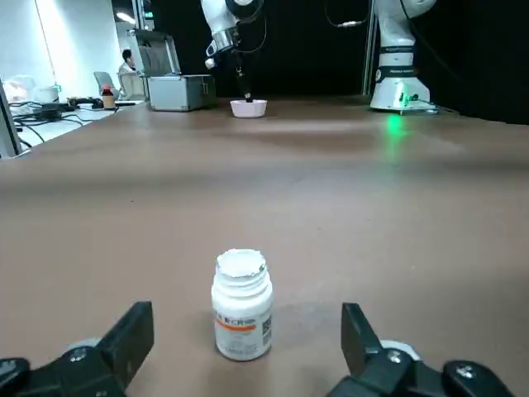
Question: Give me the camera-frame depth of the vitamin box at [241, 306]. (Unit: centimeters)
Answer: 16.4

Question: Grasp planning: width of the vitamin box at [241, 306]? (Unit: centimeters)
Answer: 3.1

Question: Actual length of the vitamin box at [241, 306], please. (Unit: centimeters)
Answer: 6.2

